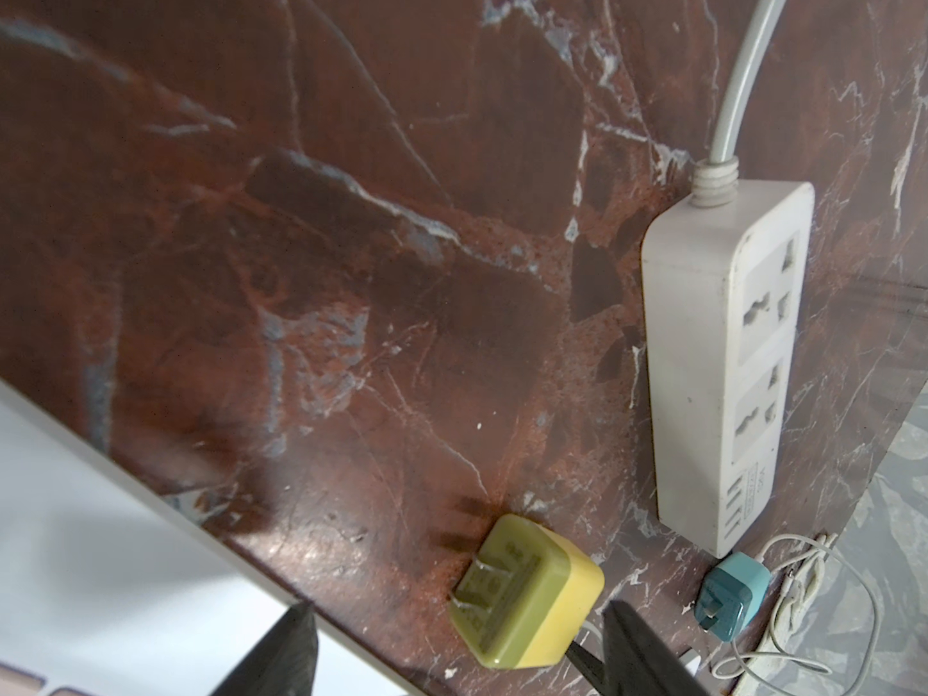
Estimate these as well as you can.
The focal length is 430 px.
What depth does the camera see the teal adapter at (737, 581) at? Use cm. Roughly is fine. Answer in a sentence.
Seen from the camera, the teal adapter at (737, 581) lies at a depth of 29 centimeters.
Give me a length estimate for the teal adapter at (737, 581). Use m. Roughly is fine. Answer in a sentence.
Measured end to end, the teal adapter at (737, 581) is approximately 0.06 meters.
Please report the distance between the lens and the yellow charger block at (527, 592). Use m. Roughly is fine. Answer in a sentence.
From the lens, the yellow charger block at (527, 592) is about 0.14 meters away.
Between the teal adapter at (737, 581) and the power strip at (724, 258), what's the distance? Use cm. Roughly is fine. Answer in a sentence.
A string stretched from the teal adapter at (737, 581) to the power strip at (724, 258) would measure 26 centimeters.
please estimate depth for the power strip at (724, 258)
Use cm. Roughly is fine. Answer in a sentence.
The power strip at (724, 258) sits 13 centimeters from the camera.
